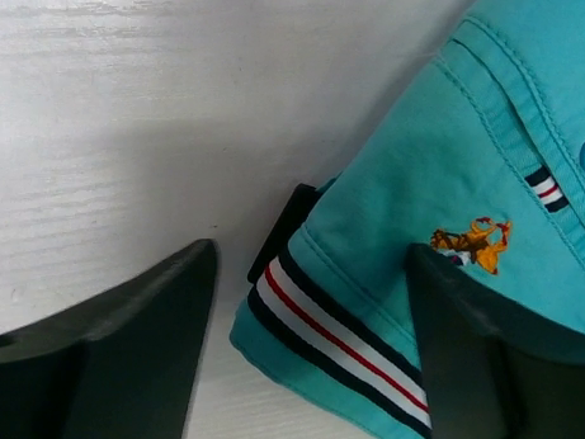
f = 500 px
- Guess how far the embroidered emblem at (472,242) is from the lens. Give it in millimeters.
- About 147 millimetres.
- Between pixel (131,56) and pixel (227,232), what's closest to the camera?
- Pixel (131,56).
- Camera-to-pixel (102,245) range? Give it in millimeters.
- About 151 millimetres.
- Of pixel (548,262) and pixel (495,6), which lies nearer to the camera?
- Pixel (495,6).
